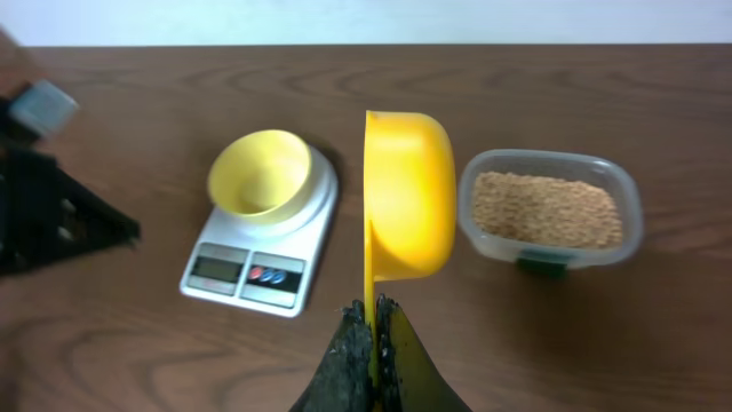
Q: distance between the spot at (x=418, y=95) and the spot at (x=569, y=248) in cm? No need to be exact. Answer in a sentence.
In the real scene, the spot at (x=418, y=95) and the spot at (x=569, y=248) are separated by 33 cm, point to point.
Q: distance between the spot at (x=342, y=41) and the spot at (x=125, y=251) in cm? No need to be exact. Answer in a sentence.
In the real scene, the spot at (x=342, y=41) and the spot at (x=125, y=251) are separated by 48 cm, point to point.
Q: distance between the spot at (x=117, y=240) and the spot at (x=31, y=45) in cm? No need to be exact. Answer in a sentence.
In the real scene, the spot at (x=117, y=240) and the spot at (x=31, y=45) are separated by 88 cm, point to point.
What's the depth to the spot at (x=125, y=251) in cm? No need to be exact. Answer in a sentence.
In this image, the depth of the spot at (x=125, y=251) is roughly 49 cm.
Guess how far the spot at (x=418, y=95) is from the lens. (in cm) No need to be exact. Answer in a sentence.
The camera's distance to the spot at (x=418, y=95) comes out to 56 cm.
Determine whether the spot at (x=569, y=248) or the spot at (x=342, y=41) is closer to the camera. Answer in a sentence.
Comparing how far the spot at (x=569, y=248) and the spot at (x=342, y=41) are from the camera, the nearer is the spot at (x=569, y=248).
